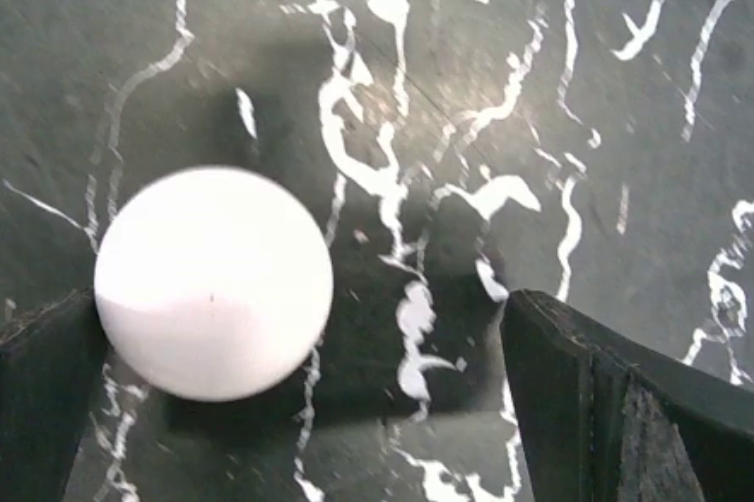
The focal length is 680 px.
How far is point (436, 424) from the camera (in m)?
0.166
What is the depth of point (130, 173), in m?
0.149
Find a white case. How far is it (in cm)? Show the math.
Position in the image: (214, 306)
Edge pixels: (94, 283), (332, 283)
Size in the image = 332 - 94 = 238 px
Real size ≈ 4.9 cm
Depth = focal length × real size / size in the image = 680 × 4.9 / 238 = 14.0 cm
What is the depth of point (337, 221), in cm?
15.5
